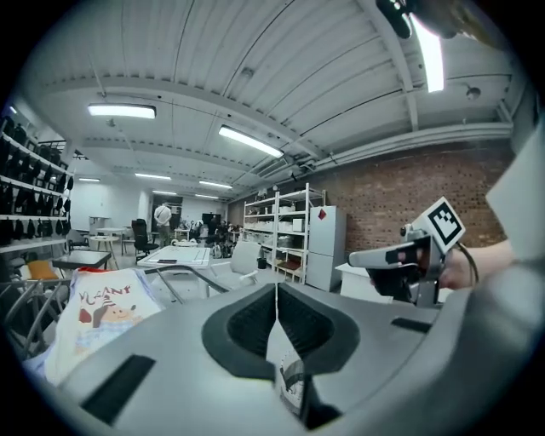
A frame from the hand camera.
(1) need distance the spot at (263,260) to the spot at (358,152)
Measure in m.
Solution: 3.30 m.
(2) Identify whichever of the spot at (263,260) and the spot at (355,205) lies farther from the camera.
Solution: The spot at (263,260).
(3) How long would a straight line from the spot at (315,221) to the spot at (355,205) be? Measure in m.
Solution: 0.90 m.
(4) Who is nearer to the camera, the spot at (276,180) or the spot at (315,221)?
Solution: The spot at (315,221).
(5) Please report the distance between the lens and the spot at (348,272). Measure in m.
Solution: 1.11 m.
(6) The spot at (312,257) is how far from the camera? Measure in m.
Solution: 2.34 m.
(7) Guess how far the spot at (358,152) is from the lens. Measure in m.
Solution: 1.95 m.
